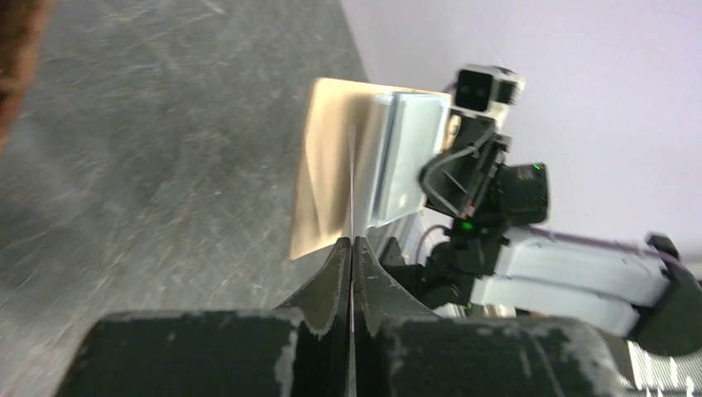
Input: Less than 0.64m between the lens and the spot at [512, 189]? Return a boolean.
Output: True
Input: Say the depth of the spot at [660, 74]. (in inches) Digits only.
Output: 22.4
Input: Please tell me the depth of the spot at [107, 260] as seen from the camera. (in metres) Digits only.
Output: 0.222
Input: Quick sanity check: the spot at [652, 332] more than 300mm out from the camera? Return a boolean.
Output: True
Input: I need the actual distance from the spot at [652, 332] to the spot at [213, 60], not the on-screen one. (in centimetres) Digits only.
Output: 56.8
